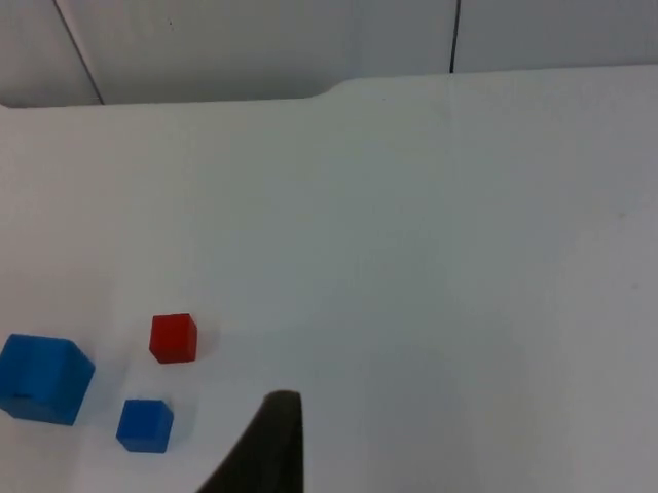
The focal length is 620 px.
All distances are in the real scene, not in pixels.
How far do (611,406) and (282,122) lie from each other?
0.41 meters

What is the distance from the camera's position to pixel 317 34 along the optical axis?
0.66m

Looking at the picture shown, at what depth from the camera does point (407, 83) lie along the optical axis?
68.3 centimetres

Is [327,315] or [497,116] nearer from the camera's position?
[327,315]

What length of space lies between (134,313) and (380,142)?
29.3 cm

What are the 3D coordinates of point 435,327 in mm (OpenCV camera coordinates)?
(87, 51, 510)

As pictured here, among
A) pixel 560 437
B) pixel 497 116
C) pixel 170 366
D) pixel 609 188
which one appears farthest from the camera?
pixel 497 116

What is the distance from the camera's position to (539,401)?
469 mm

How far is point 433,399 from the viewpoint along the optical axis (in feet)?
1.56

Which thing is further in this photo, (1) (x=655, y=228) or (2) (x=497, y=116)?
(2) (x=497, y=116)

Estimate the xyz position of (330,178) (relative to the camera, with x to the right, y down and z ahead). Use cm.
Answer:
(0.3, -8.5, 61.3)

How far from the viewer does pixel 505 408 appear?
1.534ft

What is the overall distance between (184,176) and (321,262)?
17.7 cm

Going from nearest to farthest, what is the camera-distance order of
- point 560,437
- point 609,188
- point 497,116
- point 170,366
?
point 560,437
point 170,366
point 609,188
point 497,116

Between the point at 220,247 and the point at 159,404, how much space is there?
0.17 meters

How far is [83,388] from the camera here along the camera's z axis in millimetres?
495

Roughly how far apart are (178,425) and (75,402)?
0.269 feet

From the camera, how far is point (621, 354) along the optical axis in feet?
1.59

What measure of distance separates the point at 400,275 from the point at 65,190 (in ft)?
1.12

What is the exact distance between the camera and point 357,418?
18.52 inches

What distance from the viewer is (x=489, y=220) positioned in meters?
0.57

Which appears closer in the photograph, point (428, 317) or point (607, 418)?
point (607, 418)

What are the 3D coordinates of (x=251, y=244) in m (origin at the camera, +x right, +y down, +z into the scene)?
(-0.070, -0.018, 0.571)
